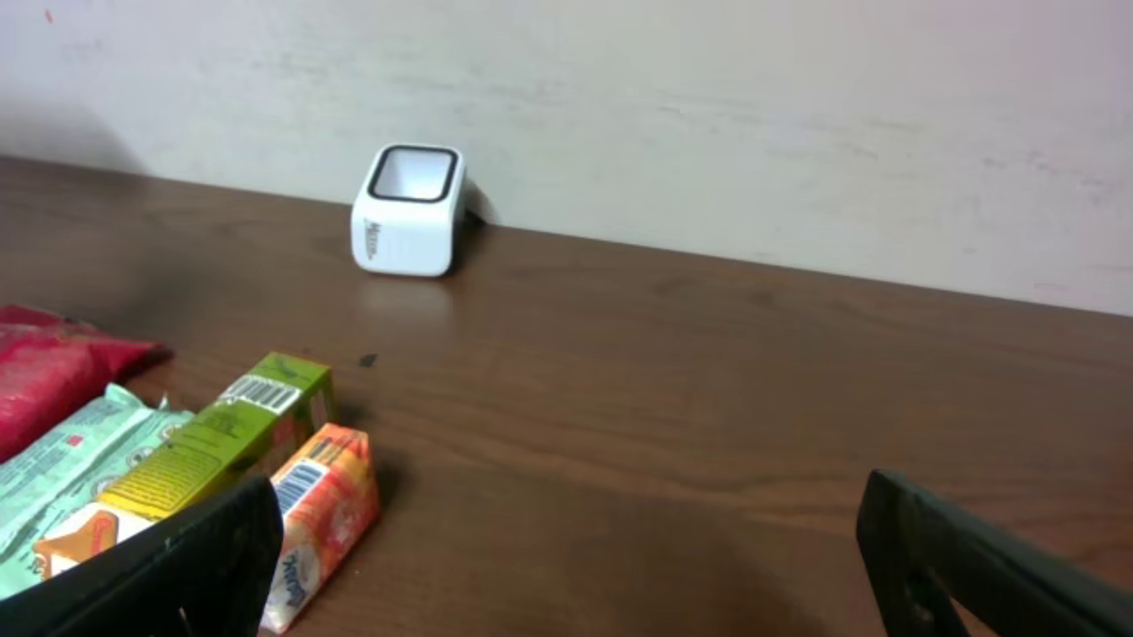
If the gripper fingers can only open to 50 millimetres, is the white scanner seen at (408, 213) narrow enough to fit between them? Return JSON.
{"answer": false}
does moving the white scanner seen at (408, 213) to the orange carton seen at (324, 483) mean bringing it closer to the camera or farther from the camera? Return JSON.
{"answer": "closer"}
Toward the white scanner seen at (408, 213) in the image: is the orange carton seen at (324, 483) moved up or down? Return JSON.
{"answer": "up"}
